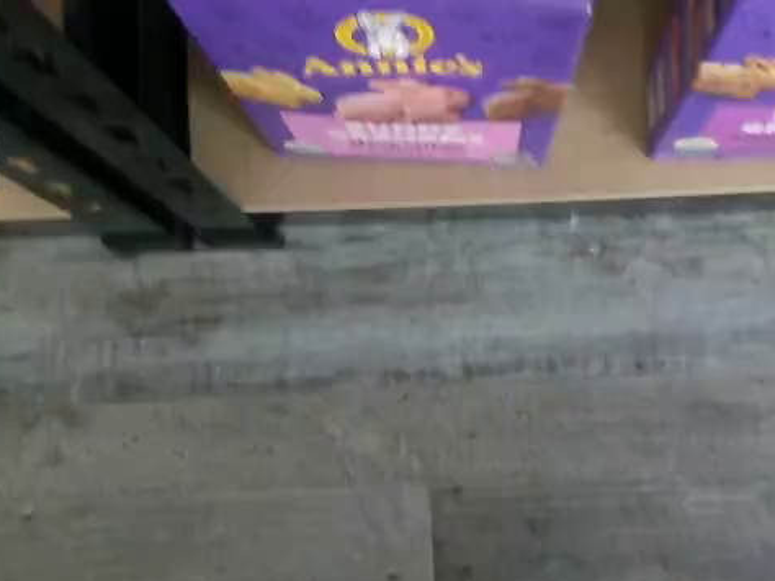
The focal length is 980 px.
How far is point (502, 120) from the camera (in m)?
0.426
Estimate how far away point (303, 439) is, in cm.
58.0
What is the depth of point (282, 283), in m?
0.585
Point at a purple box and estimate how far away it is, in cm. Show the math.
Position in the image: (424, 81)
Edges: (228, 82), (571, 82)
Size in pixels = 571 - 228 = 343 px
True size ~ 13.6 cm
Depth = focal length * true size / size in pixels = 980 * 13.6 / 343 = 38.9 cm
